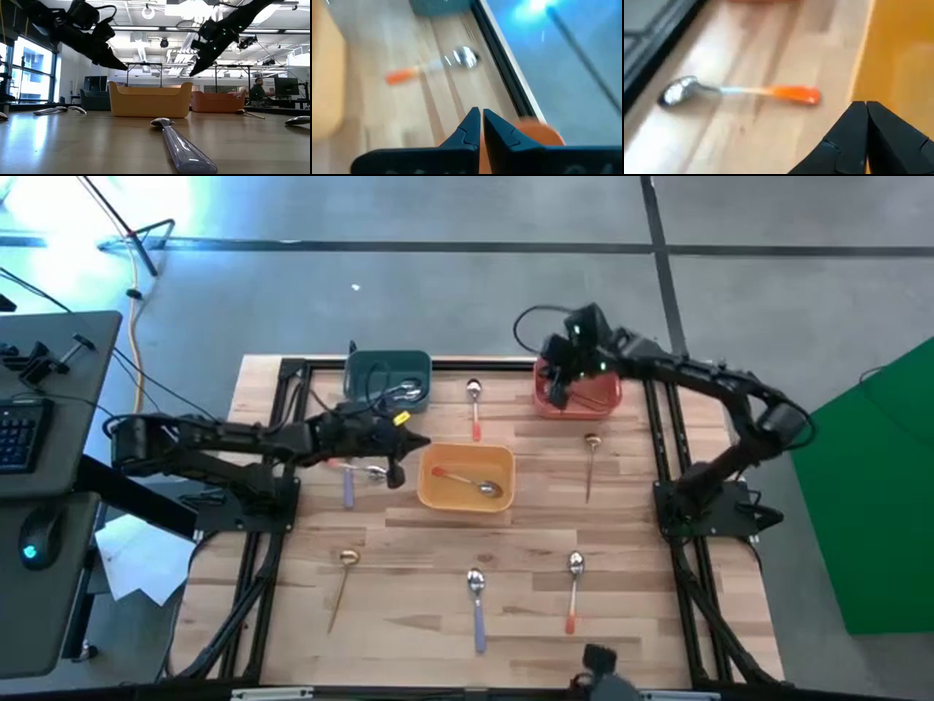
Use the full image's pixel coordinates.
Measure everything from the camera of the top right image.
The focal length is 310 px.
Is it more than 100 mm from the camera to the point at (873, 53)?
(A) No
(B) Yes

B

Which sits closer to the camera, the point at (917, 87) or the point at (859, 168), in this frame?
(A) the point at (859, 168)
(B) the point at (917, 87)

A

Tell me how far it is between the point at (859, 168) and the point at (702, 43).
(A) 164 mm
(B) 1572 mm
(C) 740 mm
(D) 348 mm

D

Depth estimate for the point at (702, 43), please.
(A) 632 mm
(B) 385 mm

B

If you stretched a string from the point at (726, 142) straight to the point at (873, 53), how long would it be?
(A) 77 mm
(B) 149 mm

B

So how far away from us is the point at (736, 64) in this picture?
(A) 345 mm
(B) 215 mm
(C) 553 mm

A

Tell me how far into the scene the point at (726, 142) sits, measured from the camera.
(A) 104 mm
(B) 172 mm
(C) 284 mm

C

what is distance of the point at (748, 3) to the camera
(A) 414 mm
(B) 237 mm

A

